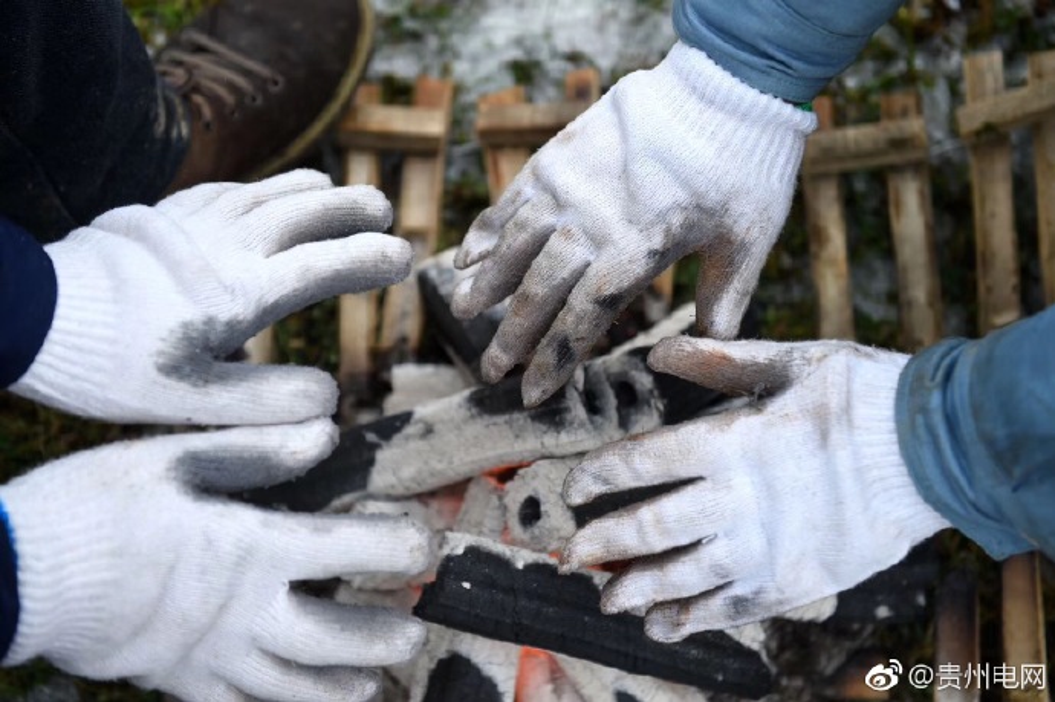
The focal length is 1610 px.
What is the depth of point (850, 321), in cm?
105.7
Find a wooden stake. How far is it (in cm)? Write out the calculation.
Position in the image: (364, 302)
Endpoints: (352, 421), (367, 84)
Size in the image = sqrt((367 - 352)**2 + (421 - 84)**2) = 337 px
Real size ~ 22.2 cm
Depth = focal length * real size / size in the image = 1610 * 22.2 / 337 = 106.1 cm
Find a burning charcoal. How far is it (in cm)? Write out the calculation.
Position in the image: (494, 432)
Endpoints: (246, 496), (719, 395)
Size in the image = sqrt((719 - 246)**2 + (496 - 395)**2) = 484 px
Real size ~ 26.7 cm
Depth = focal length * real size / size in the image = 1610 * 26.7 / 484 = 88.8 cm
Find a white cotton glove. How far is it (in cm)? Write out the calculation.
Position in the image: (207, 300)
Endpoints: (11, 389), (390, 217)
Size in the image = sqrt((390 - 11)**2 + (389 - 217)**2) = 416 px
Real size ~ 20.1 cm
Depth = focal length * real size / size in the image = 1610 * 20.1 / 416 = 77.8 cm
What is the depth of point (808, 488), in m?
0.772
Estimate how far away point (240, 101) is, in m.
1.061
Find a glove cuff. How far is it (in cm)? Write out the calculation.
Position in the image: (887, 453)
Endpoints: (866, 363), (910, 542)
Size in the image = sqrt((910 - 866)**2 + (542 - 363)**2) = 184 px
Real size ~ 8.8 cm
Depth = focal length * real size / size in the image = 1610 * 8.8 / 184 = 77.0 cm
